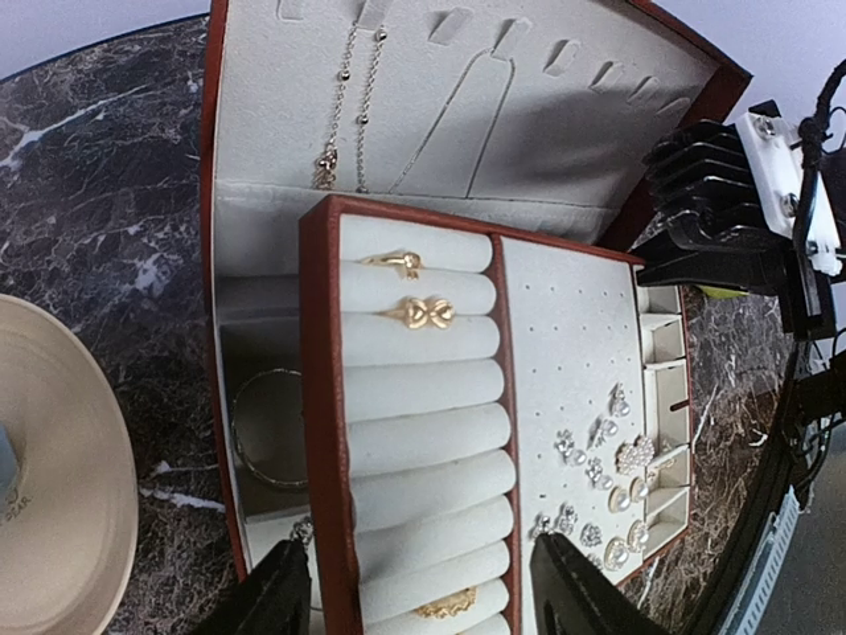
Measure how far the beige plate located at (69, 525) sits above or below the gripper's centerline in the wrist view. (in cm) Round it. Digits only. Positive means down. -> 8
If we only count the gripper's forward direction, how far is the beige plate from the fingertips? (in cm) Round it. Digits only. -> 5
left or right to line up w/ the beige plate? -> left
